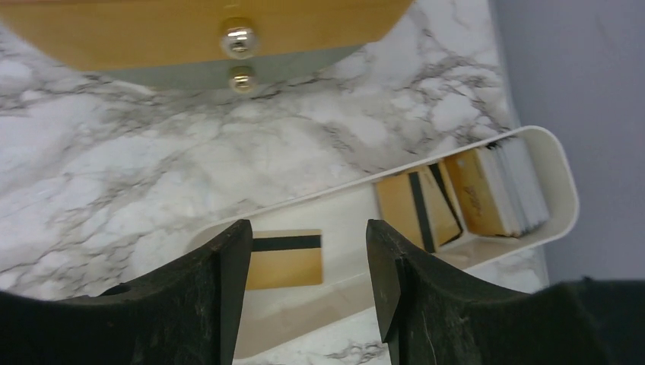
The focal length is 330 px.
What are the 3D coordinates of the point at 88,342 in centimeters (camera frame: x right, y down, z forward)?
(-3.6, 2.4, 5.0)

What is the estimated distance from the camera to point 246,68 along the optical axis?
25.9 centimetres

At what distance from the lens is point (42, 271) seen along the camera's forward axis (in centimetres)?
28.0

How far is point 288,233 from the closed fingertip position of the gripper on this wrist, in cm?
17.7

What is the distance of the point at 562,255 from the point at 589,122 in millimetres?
150

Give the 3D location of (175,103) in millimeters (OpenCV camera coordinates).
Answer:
(-142, -77, 310)

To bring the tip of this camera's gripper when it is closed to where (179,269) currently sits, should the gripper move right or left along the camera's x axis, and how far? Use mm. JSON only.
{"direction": "left", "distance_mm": 32}

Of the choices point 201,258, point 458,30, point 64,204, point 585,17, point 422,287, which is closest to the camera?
point 422,287

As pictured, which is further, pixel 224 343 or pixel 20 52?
pixel 20 52

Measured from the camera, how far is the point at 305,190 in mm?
329

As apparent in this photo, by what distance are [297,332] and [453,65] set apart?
1.081 ft

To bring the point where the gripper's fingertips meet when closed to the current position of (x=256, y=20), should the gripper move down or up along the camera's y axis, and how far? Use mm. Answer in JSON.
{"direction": "up", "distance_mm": 112}

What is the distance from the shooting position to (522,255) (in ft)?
1.211

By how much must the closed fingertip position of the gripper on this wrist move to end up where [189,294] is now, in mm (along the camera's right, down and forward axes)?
(-26, 8, -71)

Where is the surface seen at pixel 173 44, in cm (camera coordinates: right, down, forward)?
(-9.2, -8.5, 19.8)

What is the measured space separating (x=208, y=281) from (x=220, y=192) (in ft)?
0.766

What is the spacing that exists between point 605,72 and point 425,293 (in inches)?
14.70

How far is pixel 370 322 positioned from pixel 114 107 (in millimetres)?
319

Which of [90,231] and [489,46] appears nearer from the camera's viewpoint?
[90,231]

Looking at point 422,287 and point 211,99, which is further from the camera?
point 211,99

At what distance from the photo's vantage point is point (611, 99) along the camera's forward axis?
12.50 inches

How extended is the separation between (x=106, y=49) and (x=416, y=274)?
0.694ft

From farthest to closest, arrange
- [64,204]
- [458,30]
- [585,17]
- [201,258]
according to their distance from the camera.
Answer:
[458,30] > [585,17] > [64,204] > [201,258]

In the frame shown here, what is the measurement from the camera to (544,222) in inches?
12.17

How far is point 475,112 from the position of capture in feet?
1.216

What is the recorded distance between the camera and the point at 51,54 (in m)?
0.188

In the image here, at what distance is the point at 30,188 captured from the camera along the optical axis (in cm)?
28.3
